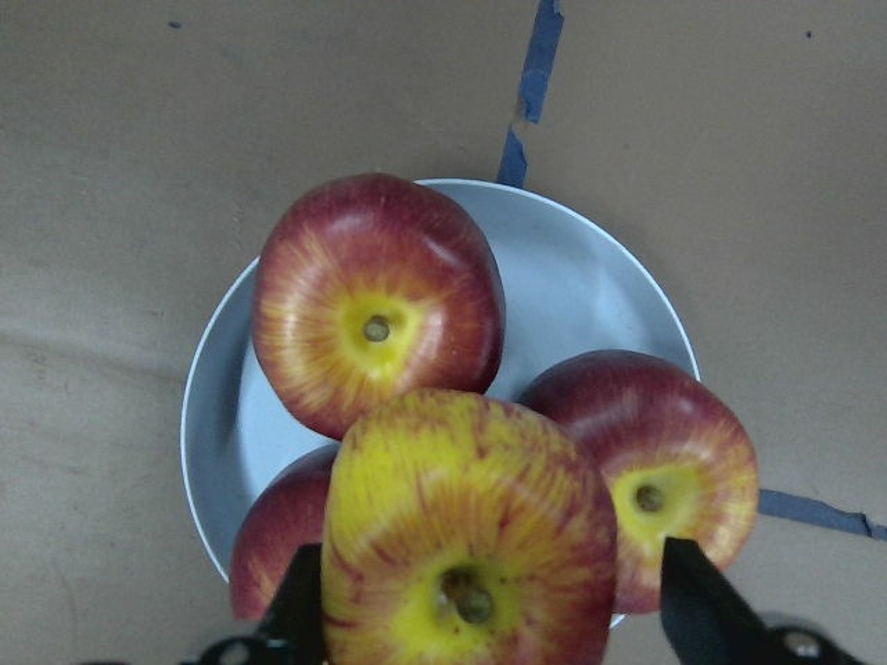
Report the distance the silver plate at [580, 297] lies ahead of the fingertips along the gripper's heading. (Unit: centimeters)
8.2 centimeters
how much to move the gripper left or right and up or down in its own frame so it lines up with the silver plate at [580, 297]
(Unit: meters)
0.036 meters to the right, 0.063 meters up
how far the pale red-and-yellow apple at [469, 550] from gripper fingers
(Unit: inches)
1.9 inches
